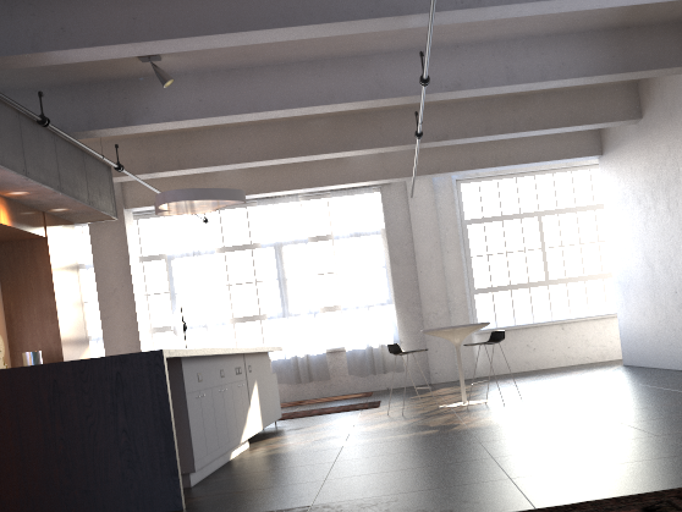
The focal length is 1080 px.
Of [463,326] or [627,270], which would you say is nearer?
[463,326]

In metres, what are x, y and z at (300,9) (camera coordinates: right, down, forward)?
(-0.31, -1.98, 9.07)

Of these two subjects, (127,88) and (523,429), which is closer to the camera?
(523,429)

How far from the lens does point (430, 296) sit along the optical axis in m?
20.1

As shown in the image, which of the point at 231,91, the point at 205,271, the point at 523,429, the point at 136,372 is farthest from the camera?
the point at 205,271

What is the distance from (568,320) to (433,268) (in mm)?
2775

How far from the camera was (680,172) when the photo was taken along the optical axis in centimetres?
1304

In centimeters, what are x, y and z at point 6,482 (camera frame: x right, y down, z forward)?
(-195, 133, 655)

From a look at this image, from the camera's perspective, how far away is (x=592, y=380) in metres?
14.2

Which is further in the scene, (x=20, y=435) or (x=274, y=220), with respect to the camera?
(x=274, y=220)

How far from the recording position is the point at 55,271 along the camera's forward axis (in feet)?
40.6

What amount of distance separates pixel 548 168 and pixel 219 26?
12.4 meters

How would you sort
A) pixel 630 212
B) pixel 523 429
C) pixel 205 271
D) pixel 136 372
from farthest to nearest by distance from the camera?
pixel 205 271 → pixel 630 212 → pixel 523 429 → pixel 136 372

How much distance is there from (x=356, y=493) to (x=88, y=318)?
1521 centimetres

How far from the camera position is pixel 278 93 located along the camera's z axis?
39.4 ft

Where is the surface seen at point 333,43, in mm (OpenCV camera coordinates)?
(-65, -2173, 11460)

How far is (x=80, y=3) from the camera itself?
9.16 m

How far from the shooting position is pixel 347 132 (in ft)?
48.7

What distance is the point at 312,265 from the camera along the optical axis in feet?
66.8

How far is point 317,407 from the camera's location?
54.8ft

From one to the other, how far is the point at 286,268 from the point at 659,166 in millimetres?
8357

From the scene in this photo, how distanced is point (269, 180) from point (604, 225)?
673cm

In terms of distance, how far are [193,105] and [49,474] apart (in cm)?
620
